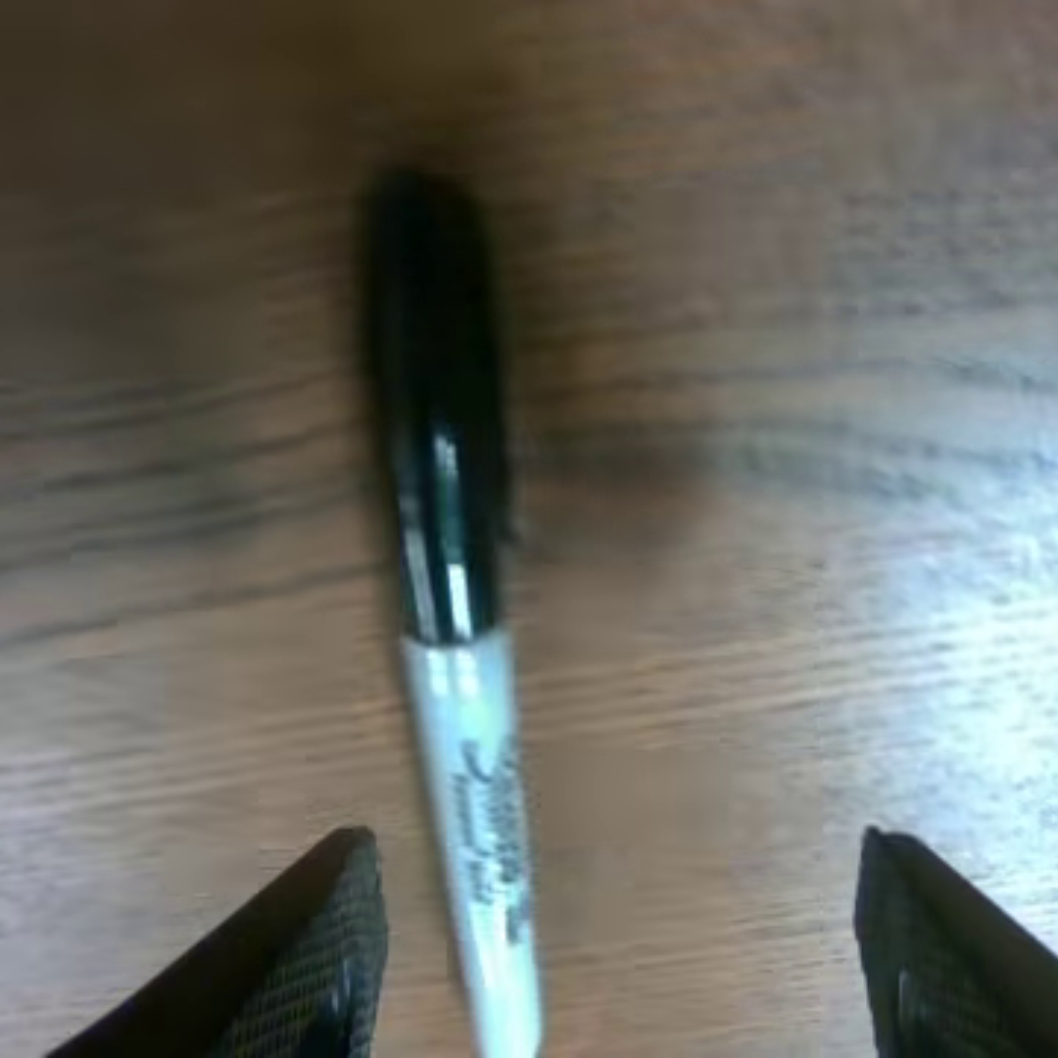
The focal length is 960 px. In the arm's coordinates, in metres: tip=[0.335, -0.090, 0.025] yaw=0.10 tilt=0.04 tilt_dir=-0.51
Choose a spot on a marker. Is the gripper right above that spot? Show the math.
Marker: pixel (454, 706)
Going straight down, the gripper lands at: (617, 672)
Gap right in the image ≈ -0.021 m
Gap up in the image ≈ -0.003 m
Image right, in the arm's axes = (cos(yaw), sin(yaw)) = (cos(0.10), sin(0.10)) = (0.995, 0.100)
Image up, in the arm's axes = (-sin(yaw), cos(yaw)) = (-0.100, 0.995)
Move = gap right · image right + gap up · image up = -0.021 · (0.995, 0.100) + (-0.003) · (-0.100, 0.995) = (-0.021, -0.005) m
Target = tip + move = (0.335, -0.090) + (-0.021, -0.005) = (0.314, -0.095) m
Distance to move = √((-0.021)² + (-0.005)²) = 0.022 m
Lined up (within 0.02 m)? 0.022 ≥ 0.02, so no
